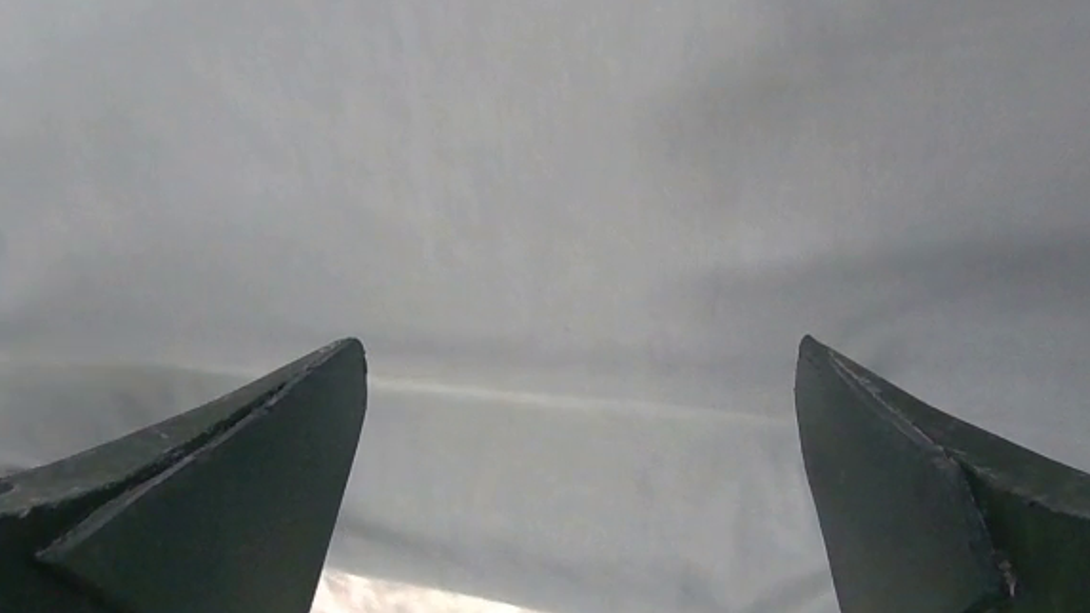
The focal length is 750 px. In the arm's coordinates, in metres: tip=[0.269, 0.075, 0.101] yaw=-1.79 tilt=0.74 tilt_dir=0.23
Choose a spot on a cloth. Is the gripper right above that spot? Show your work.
Cloth: pixel (569, 109)
Going straight down, the gripper lands at: (699, 266)
Error right in the image ≈ -0.043 m
Error up in the image ≈ 0.048 m
Image right, in the arm's axes = (cos(yaw), sin(yaw)) = (cos(-1.79), sin(-1.79)) = (-0.217, -0.976)
Image up, in the arm's axes = (-sin(yaw), cos(yaw)) = (0.976, -0.217)
Move = error right × image right + error up × image up = -0.043 × (-0.217, -0.976) + 0.048 × (0.976, -0.217) = (0.056, 0.032) m
Goal = tip + move = (0.269, 0.075) + (0.056, 0.032) = (0.325, 0.107) m
Distance to move = √(0.056² + 0.032²) = 0.064 m
Lined up (within 0.02 m)? 0.064 ≥ 0.02, so no
